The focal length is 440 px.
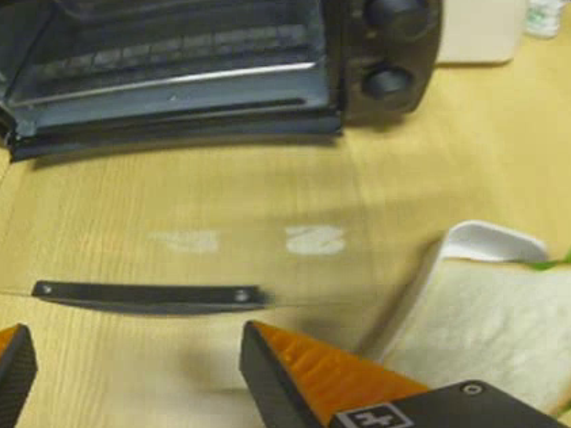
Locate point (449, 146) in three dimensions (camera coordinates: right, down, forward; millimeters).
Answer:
(136, -57, 339)

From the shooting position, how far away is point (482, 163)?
1.087 ft

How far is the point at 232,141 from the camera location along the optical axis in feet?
1.16

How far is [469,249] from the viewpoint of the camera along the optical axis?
28.5 centimetres

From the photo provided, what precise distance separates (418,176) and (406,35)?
129 millimetres

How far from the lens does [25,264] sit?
1.016 feet

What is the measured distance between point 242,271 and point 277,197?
0.07 m

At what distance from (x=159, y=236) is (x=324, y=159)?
0.465ft

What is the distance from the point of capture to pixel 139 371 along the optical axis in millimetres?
267

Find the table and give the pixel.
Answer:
[558, 125]

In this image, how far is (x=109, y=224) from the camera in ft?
1.06

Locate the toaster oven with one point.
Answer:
(178,23)

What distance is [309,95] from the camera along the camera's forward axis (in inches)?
12.65

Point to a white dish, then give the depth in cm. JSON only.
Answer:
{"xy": [493, 239], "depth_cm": 27.3}

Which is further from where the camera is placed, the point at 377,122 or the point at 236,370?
the point at 377,122

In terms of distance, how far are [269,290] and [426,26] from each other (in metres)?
0.21

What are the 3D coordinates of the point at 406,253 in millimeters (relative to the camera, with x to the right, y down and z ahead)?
(85, 31, 298)

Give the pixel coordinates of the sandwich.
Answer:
(510, 328)

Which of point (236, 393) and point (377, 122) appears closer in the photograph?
point (236, 393)

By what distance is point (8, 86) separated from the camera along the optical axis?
300 mm
